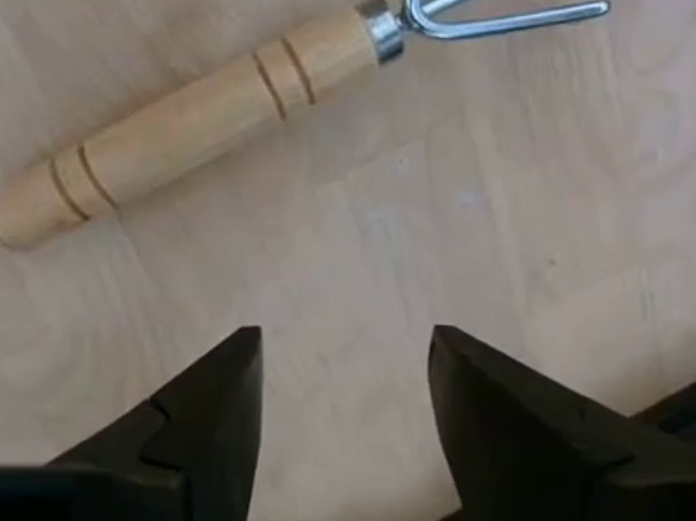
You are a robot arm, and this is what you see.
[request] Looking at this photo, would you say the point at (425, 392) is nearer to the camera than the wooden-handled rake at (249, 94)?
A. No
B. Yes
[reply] A
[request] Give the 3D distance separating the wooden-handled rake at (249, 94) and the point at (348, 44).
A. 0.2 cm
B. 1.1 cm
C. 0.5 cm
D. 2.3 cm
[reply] D
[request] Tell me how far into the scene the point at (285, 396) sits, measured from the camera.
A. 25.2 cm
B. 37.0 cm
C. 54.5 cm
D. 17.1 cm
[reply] D
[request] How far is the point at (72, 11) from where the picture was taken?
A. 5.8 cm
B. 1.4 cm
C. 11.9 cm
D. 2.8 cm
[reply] C
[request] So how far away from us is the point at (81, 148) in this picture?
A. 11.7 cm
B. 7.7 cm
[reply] A
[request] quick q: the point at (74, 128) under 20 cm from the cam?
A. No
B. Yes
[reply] B
